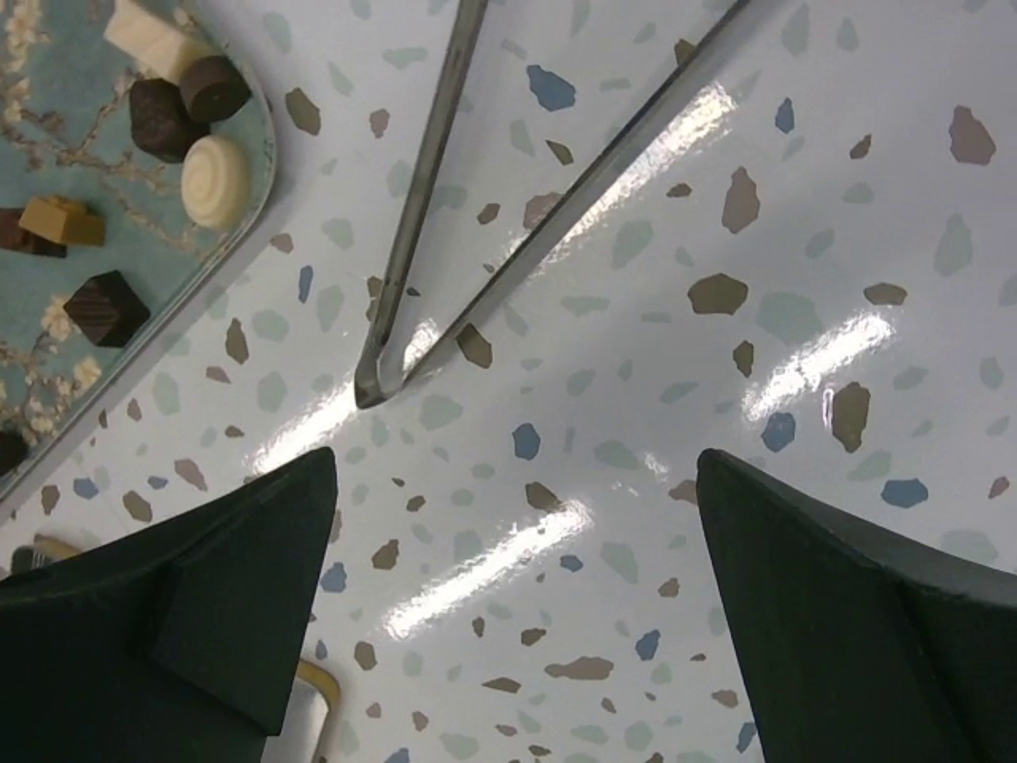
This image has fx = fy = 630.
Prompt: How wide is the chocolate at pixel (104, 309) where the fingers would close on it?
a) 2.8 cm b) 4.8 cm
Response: a

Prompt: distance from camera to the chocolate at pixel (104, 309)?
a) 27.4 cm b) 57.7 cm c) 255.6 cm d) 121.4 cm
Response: a

